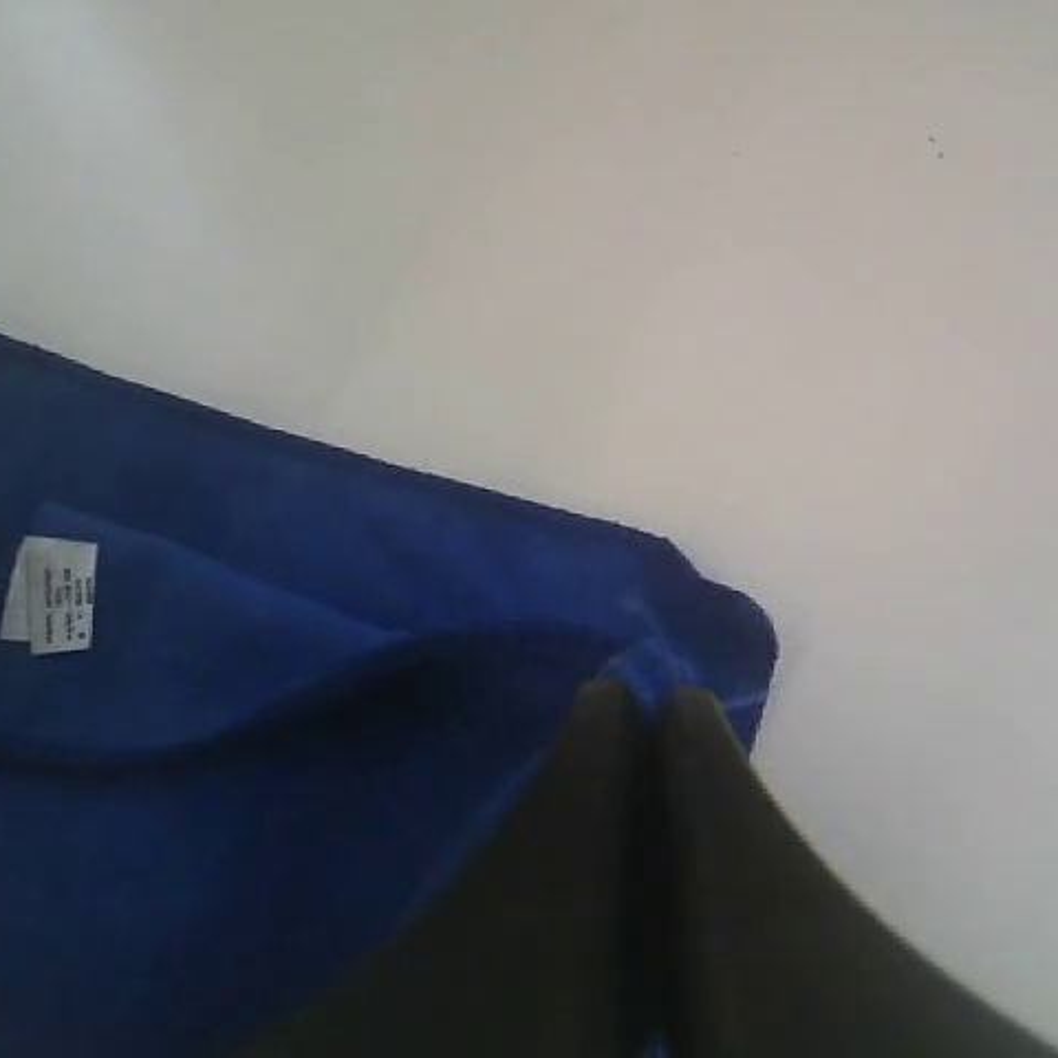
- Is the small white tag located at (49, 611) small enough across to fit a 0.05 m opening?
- Yep.
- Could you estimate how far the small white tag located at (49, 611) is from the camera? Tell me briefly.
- The camera is separated from the small white tag located at (49, 611) by 281 mm.
